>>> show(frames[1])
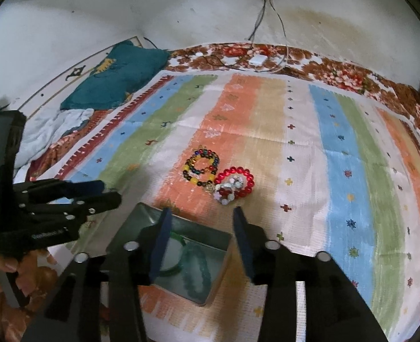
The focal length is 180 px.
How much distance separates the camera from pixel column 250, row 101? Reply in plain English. Pixel column 250, row 101 is at a depth of 20.3 inches.
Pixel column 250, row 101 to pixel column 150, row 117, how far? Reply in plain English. The distance separating pixel column 250, row 101 and pixel column 150, row 117 is roughly 12.7 inches.
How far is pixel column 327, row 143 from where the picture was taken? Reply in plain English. Pixel column 327, row 143 has a depth from the camera of 14.0 inches.
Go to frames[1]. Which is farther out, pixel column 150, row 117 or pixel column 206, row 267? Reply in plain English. Measured from the camera, the farther of pixel column 150, row 117 and pixel column 206, row 267 is pixel column 150, row 117.
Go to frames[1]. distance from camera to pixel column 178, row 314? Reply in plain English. The range from the camera to pixel column 178, row 314 is 6.9 inches.
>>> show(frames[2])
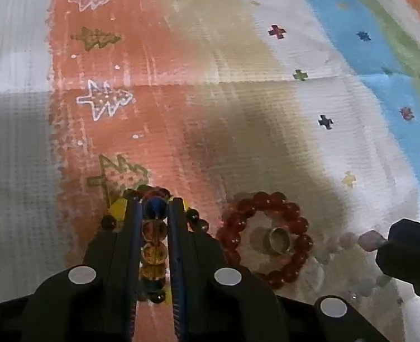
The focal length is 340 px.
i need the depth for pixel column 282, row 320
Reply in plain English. The z-distance from the camera to pixel column 282, row 320 is 2.8 inches.
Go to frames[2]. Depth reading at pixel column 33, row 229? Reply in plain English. Pixel column 33, row 229 appears at a camera distance of 7.5 inches.
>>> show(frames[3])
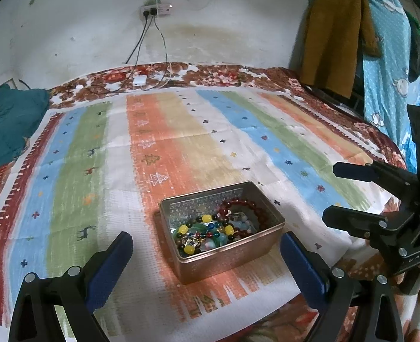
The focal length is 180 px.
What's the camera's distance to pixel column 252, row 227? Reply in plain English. The image puts pixel column 252, row 227 at a depth of 10.6 inches.
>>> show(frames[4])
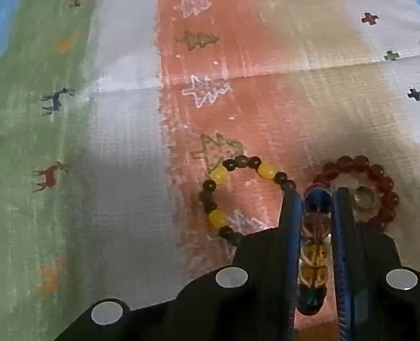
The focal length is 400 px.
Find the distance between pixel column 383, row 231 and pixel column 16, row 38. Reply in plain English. The segment joining pixel column 383, row 231 and pixel column 16, row 38 has a length of 16.9 inches.
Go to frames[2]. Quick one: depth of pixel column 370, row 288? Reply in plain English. The depth of pixel column 370, row 288 is 9.6 inches.
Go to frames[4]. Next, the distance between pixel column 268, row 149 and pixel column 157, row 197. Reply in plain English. The segment joining pixel column 268, row 149 and pixel column 157, row 197 has a length of 3.8 inches.
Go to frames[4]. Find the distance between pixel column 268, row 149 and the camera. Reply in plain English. Measured from the camera, pixel column 268, row 149 is 12.7 inches away.
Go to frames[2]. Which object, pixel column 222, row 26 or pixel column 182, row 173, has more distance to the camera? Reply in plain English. Of pixel column 222, row 26 and pixel column 182, row 173, the more remote from the camera is pixel column 222, row 26.
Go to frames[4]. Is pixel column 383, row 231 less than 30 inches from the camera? yes
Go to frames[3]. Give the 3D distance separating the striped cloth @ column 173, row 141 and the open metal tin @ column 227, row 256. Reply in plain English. The open metal tin @ column 227, row 256 lies at a distance from the striped cloth @ column 173, row 141 of about 13.3 inches.
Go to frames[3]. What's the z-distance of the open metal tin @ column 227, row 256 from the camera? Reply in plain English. Measured from the camera, the open metal tin @ column 227, row 256 is 7.6 inches away.
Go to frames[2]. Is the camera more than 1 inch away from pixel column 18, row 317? yes
